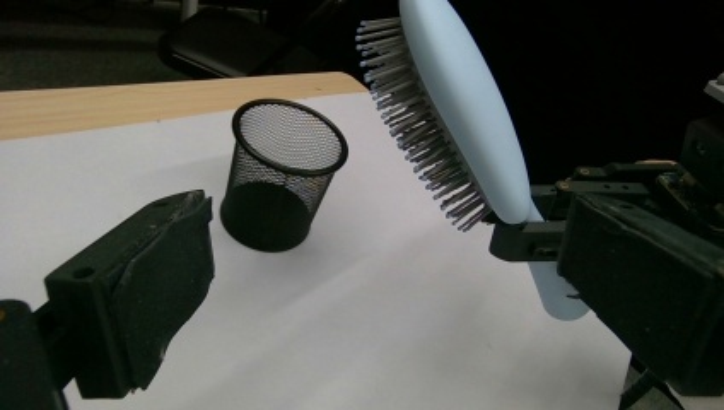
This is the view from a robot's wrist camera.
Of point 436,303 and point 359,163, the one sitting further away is point 359,163.
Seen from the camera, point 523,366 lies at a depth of 34.2 centimetres.
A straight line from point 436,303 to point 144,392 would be 24.3 centimetres long.
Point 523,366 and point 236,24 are 116.1 centimetres apart.
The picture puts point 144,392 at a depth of 21.6 centimetres.
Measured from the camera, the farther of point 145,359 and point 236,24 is point 236,24.
